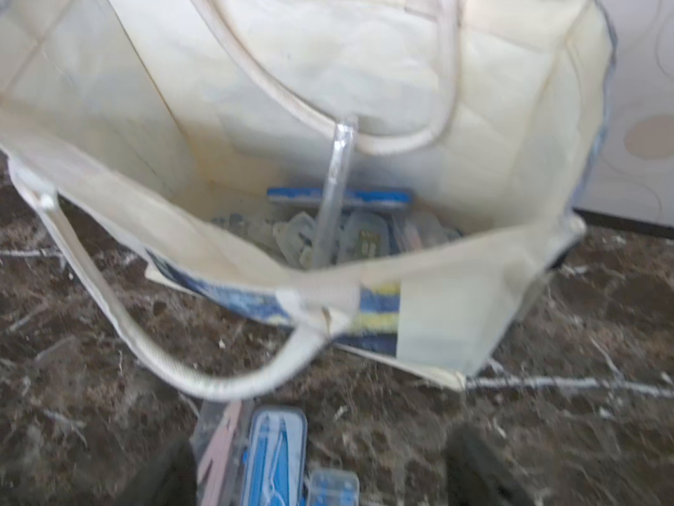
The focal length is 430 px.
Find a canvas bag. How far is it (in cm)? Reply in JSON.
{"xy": [157, 77], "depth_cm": 39.4}
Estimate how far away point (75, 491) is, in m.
0.37
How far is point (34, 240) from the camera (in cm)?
53.0
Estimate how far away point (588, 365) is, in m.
0.40
